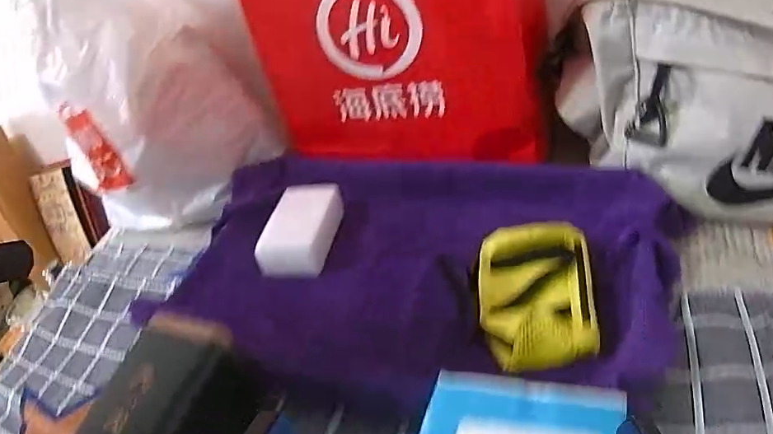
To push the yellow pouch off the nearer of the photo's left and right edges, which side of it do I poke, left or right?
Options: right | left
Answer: left
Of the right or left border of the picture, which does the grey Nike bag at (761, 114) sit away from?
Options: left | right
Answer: left
